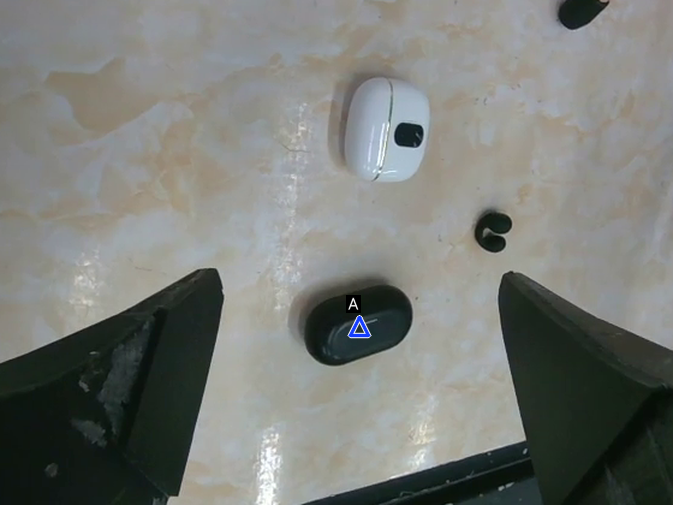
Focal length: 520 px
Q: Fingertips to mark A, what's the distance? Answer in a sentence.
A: I estimate 14.3 centimetres.
